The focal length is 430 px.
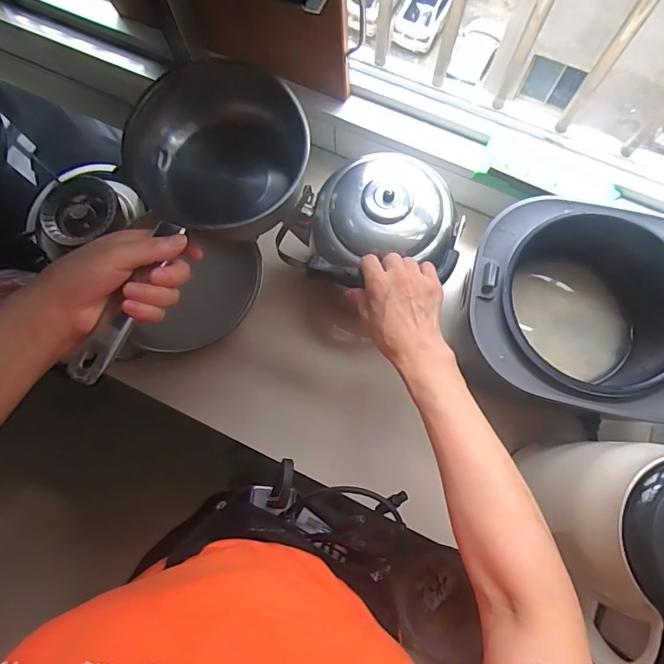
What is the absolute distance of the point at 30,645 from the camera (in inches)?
8.83

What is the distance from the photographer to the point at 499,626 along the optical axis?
0.299m

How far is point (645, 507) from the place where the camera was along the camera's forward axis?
0.331 meters

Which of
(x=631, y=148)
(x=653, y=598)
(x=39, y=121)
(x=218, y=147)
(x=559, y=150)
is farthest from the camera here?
(x=39, y=121)

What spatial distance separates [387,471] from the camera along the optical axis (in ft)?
2.091

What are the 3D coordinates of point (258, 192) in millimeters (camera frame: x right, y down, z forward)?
(-73, -138, 429)

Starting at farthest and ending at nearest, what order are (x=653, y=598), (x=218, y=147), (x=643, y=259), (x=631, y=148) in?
(x=631, y=148), (x=643, y=259), (x=218, y=147), (x=653, y=598)

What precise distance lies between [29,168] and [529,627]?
143.3 centimetres

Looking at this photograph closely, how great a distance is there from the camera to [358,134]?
0.639 metres

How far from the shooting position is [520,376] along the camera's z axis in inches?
17.95

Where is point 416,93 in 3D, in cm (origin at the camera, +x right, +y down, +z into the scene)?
(12.1, -34.3, 62.2)

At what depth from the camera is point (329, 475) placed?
61.5 cm

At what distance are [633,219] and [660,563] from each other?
1.175 feet

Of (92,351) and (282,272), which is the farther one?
(282,272)

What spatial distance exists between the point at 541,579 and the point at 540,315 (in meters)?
0.358

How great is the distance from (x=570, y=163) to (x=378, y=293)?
1.205 feet

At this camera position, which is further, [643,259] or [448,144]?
[448,144]

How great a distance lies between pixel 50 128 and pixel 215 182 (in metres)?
1.156

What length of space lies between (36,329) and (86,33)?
648 millimetres

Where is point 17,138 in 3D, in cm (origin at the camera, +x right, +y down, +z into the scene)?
(-83.0, -51.1, 114.2)

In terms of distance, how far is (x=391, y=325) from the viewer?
0.393 metres

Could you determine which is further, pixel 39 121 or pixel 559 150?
pixel 39 121

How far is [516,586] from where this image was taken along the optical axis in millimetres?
302
